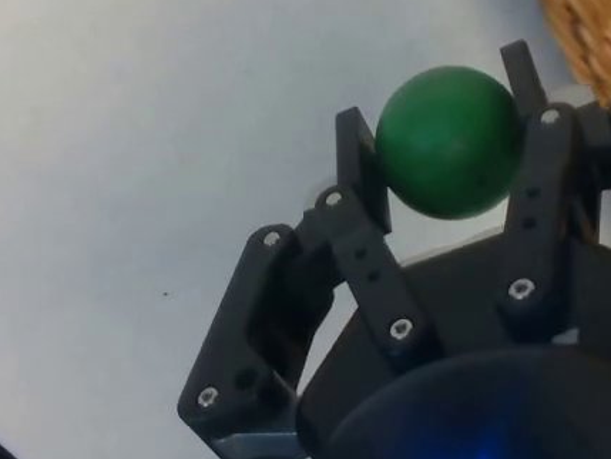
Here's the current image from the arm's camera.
- What is the distance between the camera and the surface at (184, 458), in cm? Reply in plain English.
- The depth of the surface at (184, 458) is 59.4 cm.
- Compare the depth of the surface at (50, 429) and the surface at (278, 24); which is closer to the camera? Reply in plain English.
- For the surface at (50, 429) versus the surface at (278, 24), closer to the camera is the surface at (278, 24).
- distance from the surface at (71, 140) to the surface at (184, 458), in cm? Reply in plain English.
- The surface at (71, 140) and the surface at (184, 458) are 27.7 cm apart.
- How far back from the lens is the surface at (108, 103), in cm? Reply in plain English.
- The surface at (108, 103) lies at roughly 38.3 cm from the camera.
- what is distance between the surface at (50, 429) and the surface at (108, 103)
Report lengths in cm. Reply in plain English.
- Straight-line distance, the surface at (50, 429) to the surface at (108, 103): 28.3 cm.
